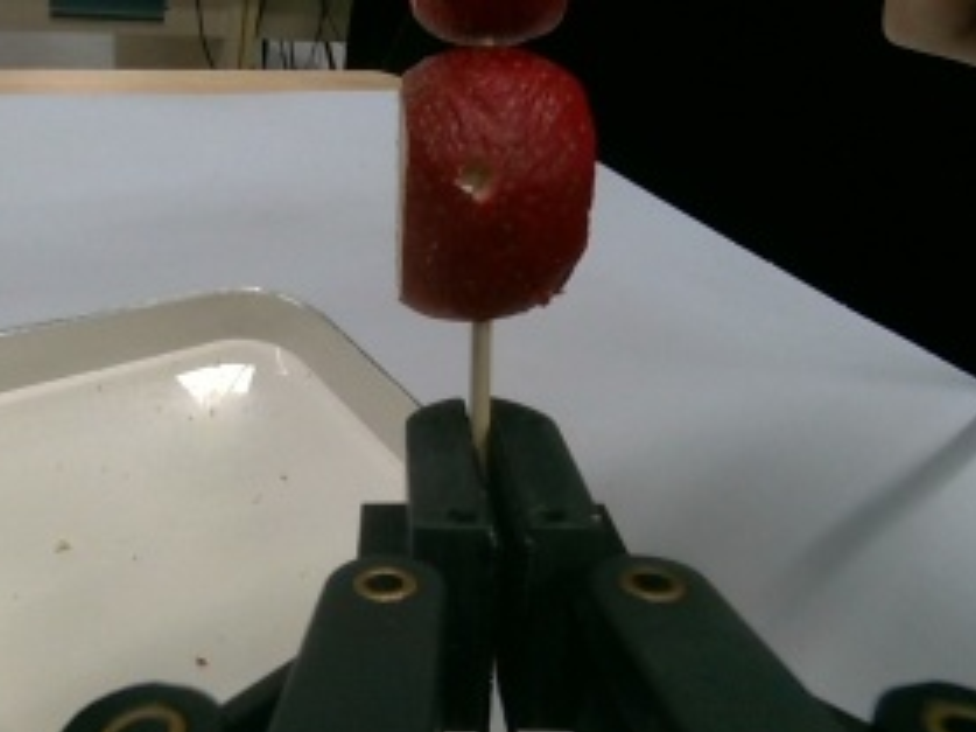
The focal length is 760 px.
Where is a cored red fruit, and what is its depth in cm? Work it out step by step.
Position in the image: (494, 113)
Edges: (496, 50), (496, 316)
Apparent span = 316 - 50 = 266 px
Actual span ≈ 2.9 cm
Distance from the camera = focal length × actual span / apparent span = 760 × 2.9 / 266 = 8.3 cm
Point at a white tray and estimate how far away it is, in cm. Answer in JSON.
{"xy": [110, 471], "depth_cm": 21.5}
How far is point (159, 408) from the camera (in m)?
0.239
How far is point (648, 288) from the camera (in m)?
0.397
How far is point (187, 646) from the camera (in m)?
0.180
